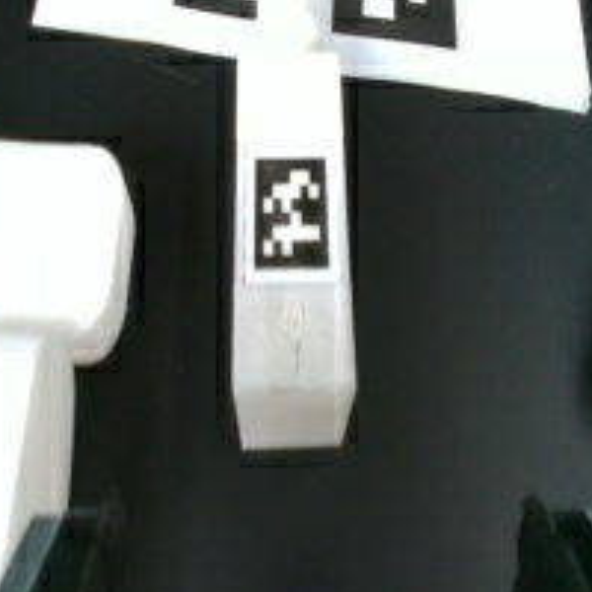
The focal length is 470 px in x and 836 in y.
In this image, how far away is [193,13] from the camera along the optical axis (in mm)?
179

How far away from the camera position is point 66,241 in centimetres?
13.1

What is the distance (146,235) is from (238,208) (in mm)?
46

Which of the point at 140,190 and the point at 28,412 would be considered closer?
the point at 28,412

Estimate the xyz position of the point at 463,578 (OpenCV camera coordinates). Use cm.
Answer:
(4.7, 4.5, 13.2)

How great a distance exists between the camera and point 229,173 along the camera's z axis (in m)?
0.162

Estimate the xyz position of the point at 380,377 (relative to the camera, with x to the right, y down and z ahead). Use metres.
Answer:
(0.026, 0.014, 0.146)

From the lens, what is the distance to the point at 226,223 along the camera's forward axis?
158mm

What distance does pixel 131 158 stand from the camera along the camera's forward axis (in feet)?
0.534

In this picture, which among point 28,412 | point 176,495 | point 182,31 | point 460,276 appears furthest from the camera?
point 182,31

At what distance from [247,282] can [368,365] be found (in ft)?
0.154

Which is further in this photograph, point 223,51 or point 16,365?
point 223,51

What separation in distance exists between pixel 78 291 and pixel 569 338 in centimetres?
14.9

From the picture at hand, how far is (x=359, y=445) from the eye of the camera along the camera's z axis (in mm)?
141

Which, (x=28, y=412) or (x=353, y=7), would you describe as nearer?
(x=28, y=412)

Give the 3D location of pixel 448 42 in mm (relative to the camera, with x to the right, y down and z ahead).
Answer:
(58, -54, 179)

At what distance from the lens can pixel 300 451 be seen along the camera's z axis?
5.48 inches

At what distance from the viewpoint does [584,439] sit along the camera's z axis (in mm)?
143

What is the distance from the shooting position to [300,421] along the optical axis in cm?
12.5

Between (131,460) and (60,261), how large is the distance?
0.037 m

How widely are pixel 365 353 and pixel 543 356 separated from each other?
5.6 cm

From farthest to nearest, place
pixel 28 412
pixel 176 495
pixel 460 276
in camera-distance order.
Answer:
pixel 460 276
pixel 176 495
pixel 28 412

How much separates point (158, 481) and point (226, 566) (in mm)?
25
